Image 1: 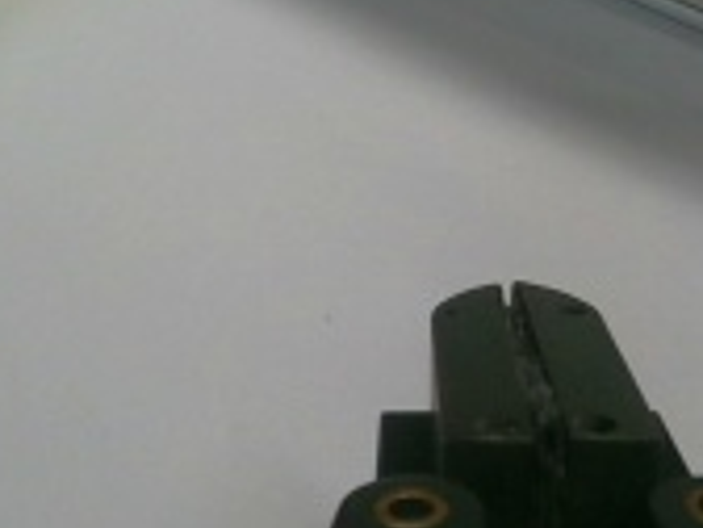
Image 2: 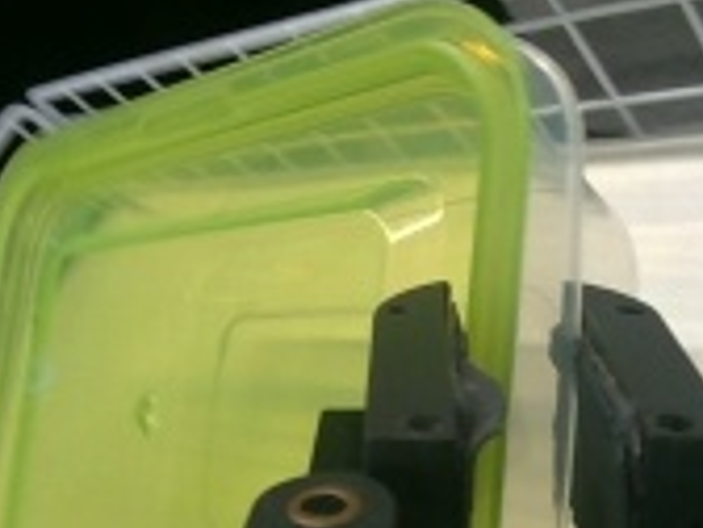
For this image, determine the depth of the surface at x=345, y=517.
7.0 cm
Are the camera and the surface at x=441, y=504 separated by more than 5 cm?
Yep
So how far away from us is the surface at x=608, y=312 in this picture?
9.6 cm
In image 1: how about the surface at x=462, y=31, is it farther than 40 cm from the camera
Nope
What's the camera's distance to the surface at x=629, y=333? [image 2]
9.1 cm
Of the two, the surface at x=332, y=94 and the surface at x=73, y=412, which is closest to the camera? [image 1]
The surface at x=73, y=412
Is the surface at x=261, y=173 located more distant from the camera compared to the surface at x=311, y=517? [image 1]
Yep
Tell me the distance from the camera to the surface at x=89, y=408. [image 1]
18.6 cm
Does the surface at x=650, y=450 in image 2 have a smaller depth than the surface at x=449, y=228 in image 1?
Yep
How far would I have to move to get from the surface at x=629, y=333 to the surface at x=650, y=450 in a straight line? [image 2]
2.2 cm
